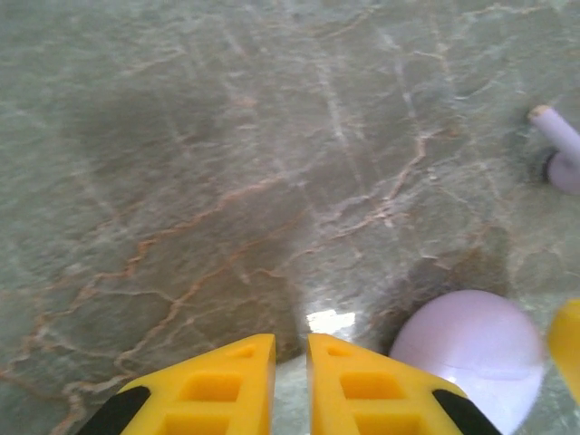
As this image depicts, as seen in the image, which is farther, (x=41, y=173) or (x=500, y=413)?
(x=500, y=413)

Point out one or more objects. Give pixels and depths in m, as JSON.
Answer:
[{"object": "earbud", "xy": [562, 152], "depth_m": 0.106}]

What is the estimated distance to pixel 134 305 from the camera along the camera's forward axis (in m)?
0.08

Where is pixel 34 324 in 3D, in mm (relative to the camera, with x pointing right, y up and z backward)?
(-53, -23, -75)

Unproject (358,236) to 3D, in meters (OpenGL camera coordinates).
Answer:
(0.020, -0.005, -0.097)

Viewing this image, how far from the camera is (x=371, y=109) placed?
0.09 m

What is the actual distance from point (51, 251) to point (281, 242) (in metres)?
0.05

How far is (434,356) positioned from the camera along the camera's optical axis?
93 mm

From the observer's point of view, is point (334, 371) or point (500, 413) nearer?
point (334, 371)

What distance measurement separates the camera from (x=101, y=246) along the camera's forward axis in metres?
0.08

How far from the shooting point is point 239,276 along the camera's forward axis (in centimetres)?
8.8

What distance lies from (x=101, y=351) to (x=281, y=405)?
50mm

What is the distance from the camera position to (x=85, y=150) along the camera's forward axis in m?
0.07

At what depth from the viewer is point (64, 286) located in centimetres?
7.6

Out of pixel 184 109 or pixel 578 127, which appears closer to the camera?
pixel 184 109

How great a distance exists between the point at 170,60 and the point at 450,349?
97mm

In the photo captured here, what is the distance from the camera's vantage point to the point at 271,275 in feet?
0.30

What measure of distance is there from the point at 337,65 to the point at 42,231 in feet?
0.25
